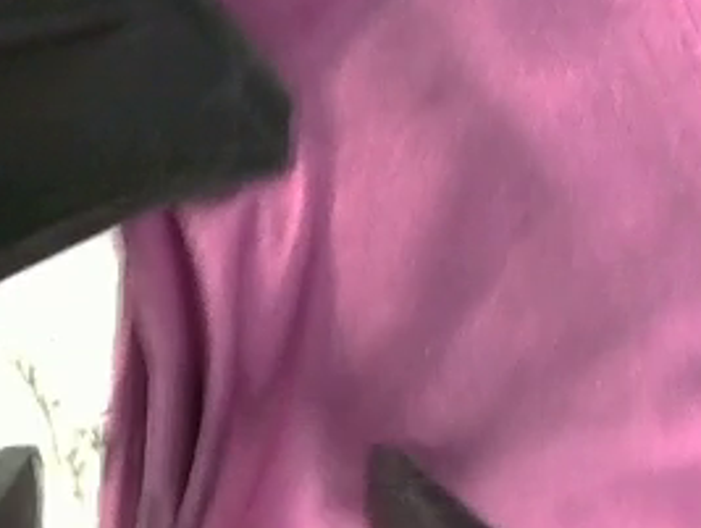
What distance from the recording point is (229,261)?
0.158 m

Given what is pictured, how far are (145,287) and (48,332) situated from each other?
0.81 inches

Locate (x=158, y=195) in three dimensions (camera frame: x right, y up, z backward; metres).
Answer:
(-0.024, 0.008, -0.125)

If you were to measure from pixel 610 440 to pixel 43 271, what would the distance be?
0.092 m

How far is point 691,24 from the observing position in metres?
0.135

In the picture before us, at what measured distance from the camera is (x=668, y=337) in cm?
14.6

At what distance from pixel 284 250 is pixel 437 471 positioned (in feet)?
0.135

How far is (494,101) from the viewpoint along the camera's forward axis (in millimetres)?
143

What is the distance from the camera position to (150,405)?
168 millimetres

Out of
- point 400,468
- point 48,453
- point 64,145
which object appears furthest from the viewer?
point 48,453

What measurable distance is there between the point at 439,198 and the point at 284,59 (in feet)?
0.097

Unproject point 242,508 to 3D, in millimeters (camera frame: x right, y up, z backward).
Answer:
(-18, -41, -169)

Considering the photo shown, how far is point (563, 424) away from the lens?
0.152m

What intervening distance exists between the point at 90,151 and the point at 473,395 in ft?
0.227

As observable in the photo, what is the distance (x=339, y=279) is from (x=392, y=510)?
0.040 meters

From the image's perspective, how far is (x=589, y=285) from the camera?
5.76 inches

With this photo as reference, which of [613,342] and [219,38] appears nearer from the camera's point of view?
[219,38]

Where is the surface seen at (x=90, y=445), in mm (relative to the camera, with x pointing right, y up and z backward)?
(-45, -31, -173)

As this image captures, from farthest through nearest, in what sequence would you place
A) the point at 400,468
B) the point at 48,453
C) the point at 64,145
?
the point at 48,453 → the point at 400,468 → the point at 64,145

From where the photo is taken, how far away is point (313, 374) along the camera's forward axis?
15.9cm

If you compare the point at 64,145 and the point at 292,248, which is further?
the point at 292,248

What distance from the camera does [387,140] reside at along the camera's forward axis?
0.485 ft

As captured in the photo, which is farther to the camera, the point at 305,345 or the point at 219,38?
the point at 305,345
